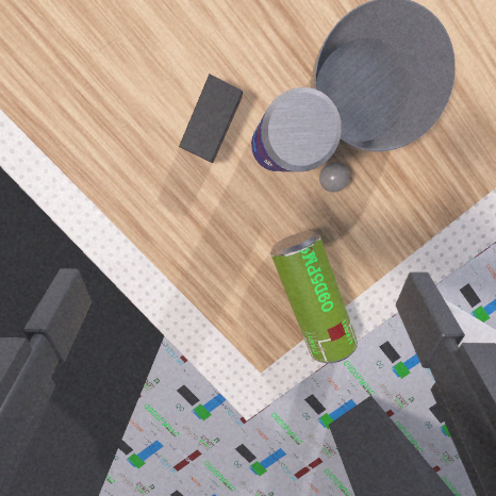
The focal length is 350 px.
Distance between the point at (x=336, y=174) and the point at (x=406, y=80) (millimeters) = 115
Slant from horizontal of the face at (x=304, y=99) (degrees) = 0
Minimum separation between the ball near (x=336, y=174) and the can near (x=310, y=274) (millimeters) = 43
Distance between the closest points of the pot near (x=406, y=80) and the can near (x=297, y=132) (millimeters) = 10
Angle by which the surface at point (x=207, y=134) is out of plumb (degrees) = 90
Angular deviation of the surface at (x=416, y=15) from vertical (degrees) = 4
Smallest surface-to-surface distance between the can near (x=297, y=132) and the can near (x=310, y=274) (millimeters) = 67
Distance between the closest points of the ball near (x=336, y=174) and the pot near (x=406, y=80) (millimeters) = 17
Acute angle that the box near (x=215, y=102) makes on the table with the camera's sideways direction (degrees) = 64
